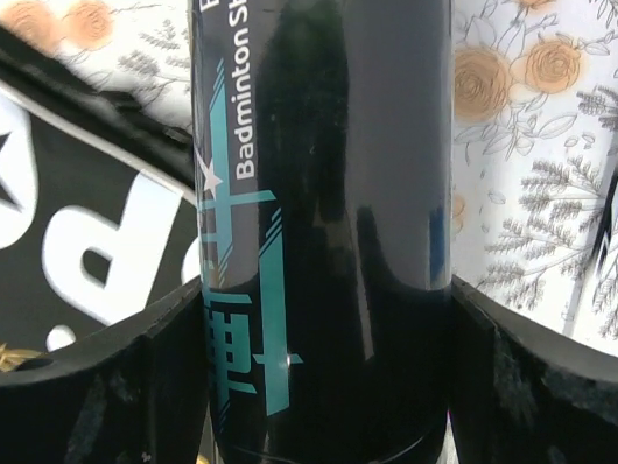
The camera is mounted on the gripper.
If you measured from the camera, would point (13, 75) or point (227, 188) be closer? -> point (227, 188)
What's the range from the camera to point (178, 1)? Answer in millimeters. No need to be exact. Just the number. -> 257
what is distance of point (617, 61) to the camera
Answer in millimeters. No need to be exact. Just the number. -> 221
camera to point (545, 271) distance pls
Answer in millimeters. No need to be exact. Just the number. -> 243
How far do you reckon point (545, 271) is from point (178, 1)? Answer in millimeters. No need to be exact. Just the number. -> 253
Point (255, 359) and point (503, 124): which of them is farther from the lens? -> point (503, 124)
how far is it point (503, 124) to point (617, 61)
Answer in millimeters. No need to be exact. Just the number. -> 63
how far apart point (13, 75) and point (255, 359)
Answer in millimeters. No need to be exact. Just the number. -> 254
